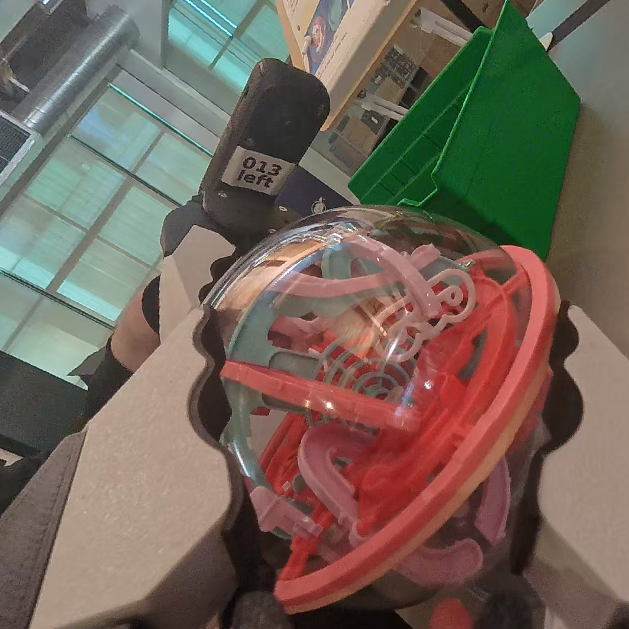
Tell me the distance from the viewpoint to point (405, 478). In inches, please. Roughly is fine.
5 in
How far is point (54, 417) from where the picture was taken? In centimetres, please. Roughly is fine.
373 cm
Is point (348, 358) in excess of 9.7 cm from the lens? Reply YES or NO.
YES
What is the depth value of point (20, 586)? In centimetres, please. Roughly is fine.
7 cm
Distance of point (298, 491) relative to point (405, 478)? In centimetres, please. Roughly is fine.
4 cm
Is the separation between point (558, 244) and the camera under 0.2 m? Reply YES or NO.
NO
